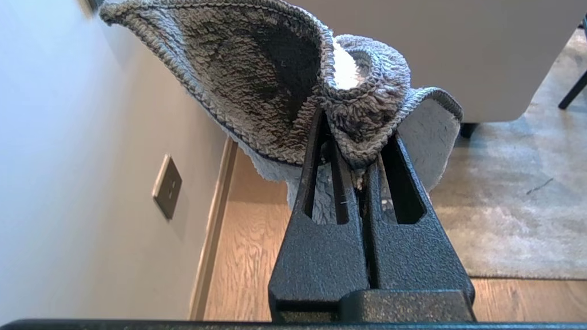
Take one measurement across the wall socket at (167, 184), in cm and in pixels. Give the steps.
Real span ≈ 8.9 cm
Endpoints: (161, 210), (174, 162)
Span in the image = sqrt((174 - 161)^2 + (210 - 162)^2) = 50 px
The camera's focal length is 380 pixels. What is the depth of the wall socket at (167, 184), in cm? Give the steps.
Depth = focal length * real span / span in the image = 380 * 8.9 / 50 = 67.6 cm
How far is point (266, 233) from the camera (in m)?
0.989
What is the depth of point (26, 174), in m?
0.330
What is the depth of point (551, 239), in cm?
98.8
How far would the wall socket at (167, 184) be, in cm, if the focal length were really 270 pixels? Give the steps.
Depth = focal length * real span / span in the image = 270 * 8.9 / 50 = 48.1 cm
